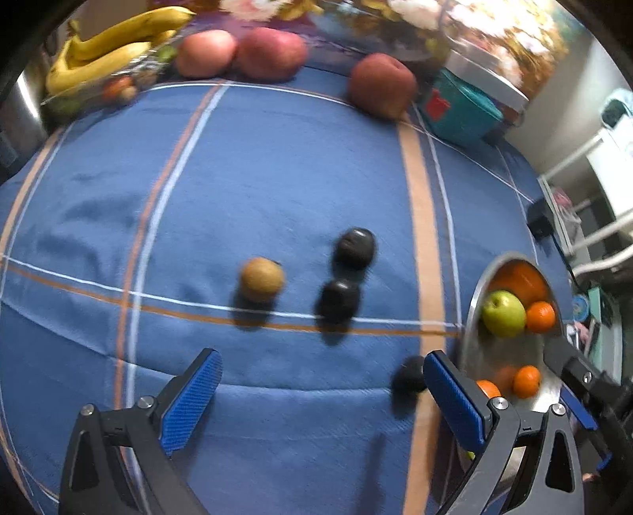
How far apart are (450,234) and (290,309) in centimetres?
16.0

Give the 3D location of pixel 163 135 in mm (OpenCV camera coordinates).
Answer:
(-137, -126, 152)

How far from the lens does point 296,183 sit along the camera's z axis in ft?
0.556

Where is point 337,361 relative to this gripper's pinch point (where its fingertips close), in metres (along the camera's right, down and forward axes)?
(0.011, 0.016, 0.013)

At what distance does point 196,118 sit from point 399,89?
0.200 metres

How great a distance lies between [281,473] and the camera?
0.373 ft

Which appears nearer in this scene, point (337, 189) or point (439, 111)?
point (337, 189)

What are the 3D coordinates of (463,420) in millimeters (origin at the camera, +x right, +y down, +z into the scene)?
(52, 51, 66)

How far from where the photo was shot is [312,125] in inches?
7.53

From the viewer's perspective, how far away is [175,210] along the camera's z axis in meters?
0.140

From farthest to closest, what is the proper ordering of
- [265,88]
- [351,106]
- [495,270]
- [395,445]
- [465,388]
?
[351,106] → [265,88] → [495,270] → [395,445] → [465,388]

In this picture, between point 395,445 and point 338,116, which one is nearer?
point 395,445

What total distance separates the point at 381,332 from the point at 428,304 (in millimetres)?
47

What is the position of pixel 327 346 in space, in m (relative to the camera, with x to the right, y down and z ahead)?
(0.004, 0.041, 0.145)

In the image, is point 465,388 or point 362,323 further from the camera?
point 362,323

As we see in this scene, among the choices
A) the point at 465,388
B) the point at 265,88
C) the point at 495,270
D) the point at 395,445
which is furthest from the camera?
the point at 265,88

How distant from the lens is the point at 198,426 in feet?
0.361

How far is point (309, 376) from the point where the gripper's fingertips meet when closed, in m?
0.025

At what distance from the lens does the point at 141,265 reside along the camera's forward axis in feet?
0.411

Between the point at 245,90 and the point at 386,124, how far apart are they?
0.512ft

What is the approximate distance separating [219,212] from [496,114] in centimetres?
33.2

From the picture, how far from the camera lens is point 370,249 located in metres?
0.150

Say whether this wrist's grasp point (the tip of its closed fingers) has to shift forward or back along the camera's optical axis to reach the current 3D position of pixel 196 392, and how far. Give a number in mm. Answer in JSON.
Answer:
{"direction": "back", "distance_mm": 50}

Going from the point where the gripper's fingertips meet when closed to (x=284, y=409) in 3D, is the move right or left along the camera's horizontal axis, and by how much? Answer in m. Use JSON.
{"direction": "left", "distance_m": 0.021}

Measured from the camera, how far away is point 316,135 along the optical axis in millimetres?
188

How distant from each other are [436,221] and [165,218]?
218mm

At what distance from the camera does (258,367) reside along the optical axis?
0.131 meters
